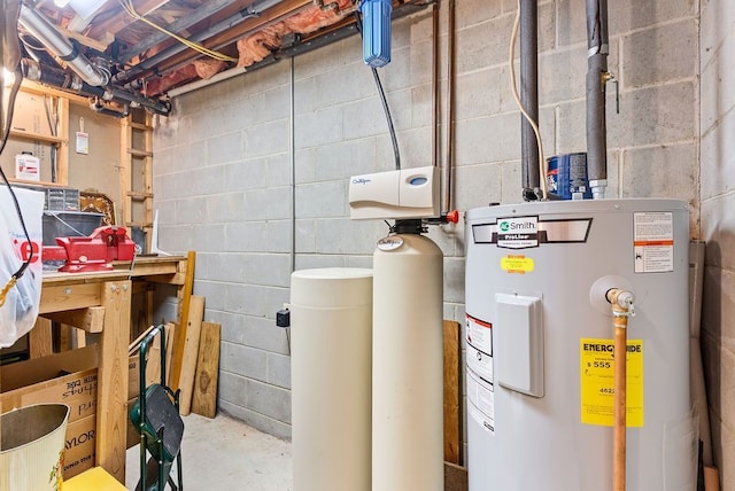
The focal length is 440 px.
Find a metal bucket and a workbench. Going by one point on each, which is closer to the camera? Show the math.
Metal bucket: pixel (569, 177), depth ≈ 144.6 cm
Workbench: pixel (111, 329), depth ≈ 180.0 cm
Compare the depths: 144.6 < 180.0
Closer: metal bucket
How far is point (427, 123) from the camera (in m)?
2.090
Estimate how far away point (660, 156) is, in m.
1.624
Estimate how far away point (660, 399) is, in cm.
116.3
